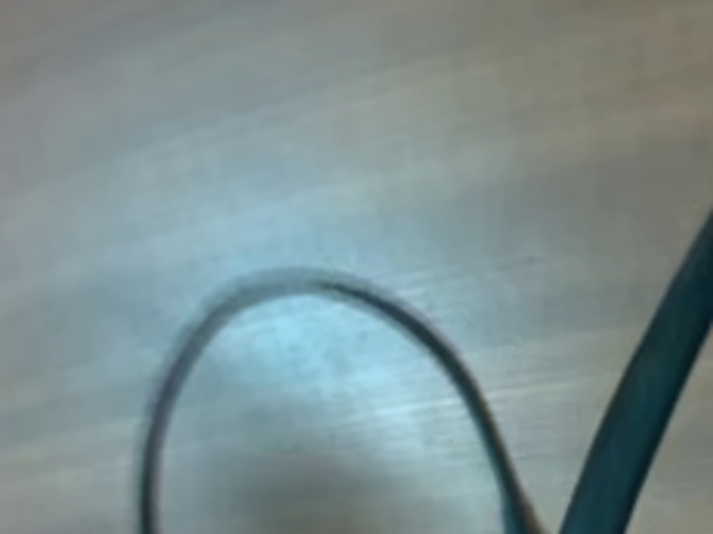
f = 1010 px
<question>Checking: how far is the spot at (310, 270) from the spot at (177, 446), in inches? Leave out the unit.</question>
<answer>3.4</answer>
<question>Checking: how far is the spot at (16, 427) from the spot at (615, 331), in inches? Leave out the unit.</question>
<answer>9.9</answer>
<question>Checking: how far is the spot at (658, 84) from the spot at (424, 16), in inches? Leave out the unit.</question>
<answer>3.3</answer>
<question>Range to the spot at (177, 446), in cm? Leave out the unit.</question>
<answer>38.0</answer>
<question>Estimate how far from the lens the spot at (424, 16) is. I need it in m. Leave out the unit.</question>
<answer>0.331</answer>
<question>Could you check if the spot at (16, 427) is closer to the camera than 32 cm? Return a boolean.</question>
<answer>false</answer>
